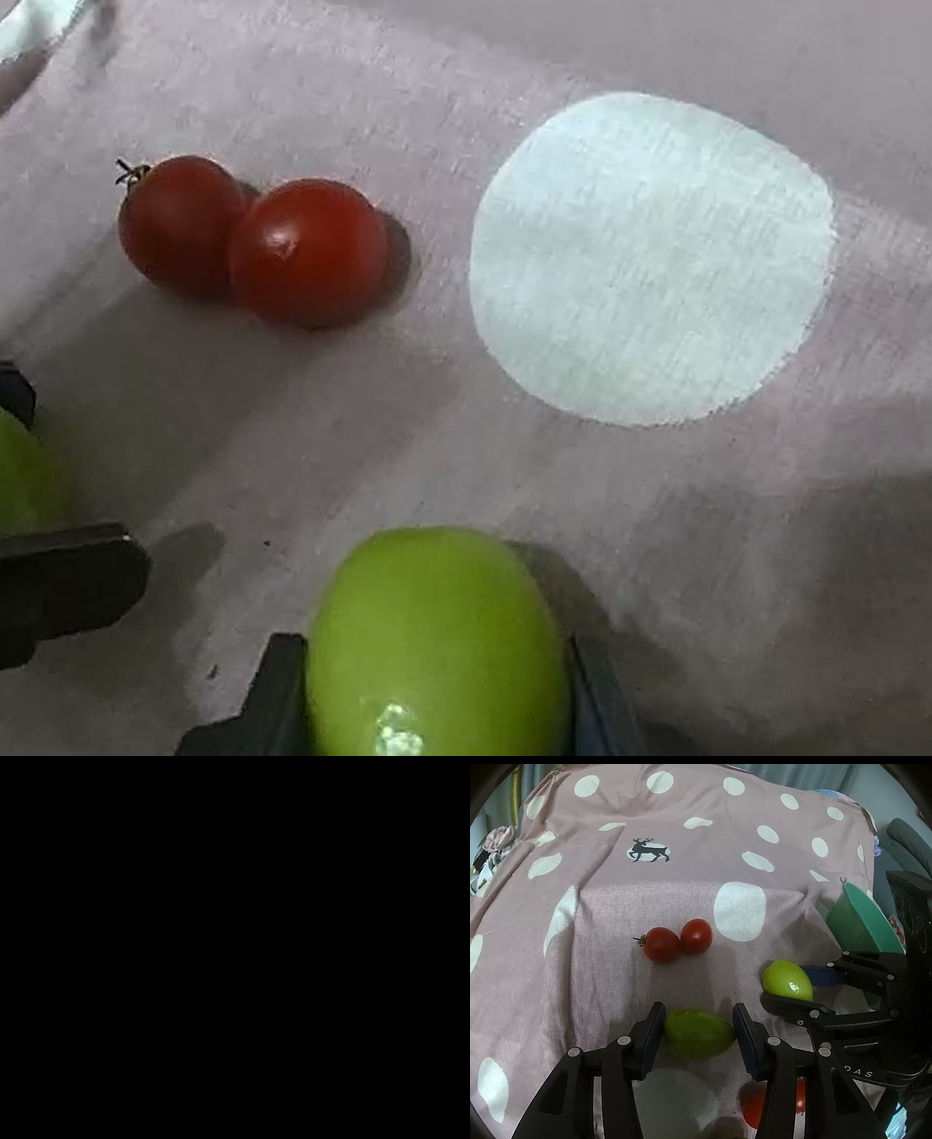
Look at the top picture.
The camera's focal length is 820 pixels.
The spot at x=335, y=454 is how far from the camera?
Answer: 0.148 m.
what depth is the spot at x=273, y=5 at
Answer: 0.180 m.
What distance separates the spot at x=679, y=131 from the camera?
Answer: 0.149 m.
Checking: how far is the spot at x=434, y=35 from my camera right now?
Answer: 0.169 m.
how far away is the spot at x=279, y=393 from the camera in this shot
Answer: 0.156 m.
